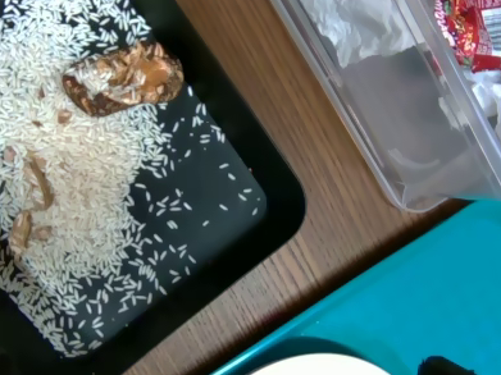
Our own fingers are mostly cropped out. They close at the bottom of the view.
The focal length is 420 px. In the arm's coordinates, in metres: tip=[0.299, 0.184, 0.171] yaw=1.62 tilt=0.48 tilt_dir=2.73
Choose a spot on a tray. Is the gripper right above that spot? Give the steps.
Tray: pixel (474, 301)
Where the gripper would land: (155, 269)
Offset right in the image ≈ 0.245 m
Offset up in the image ≈ -0.030 m
Image right, in the arm's axes = (cos(yaw), sin(yaw)) = (cos(1.62), sin(1.62)) = (-0.049, 0.999)
Image up, in the arm's axes = (-sin(yaw), cos(yaw)) = (-0.999, -0.049)
Move = offset right * image right + offset up * image up = 0.245 * (-0.049, 0.999) + (-0.030) * (-0.999, -0.049) = (0.018, 0.246) m
Target = tip + move = (0.299, 0.184) + (0.018, 0.246) = (0.317, 0.430) m
Length of the move = sqrt(0.018^2 + 0.246^2) = 0.247 m
Lined up (within 0.02 m)? 0.247 >= 0.02, so no
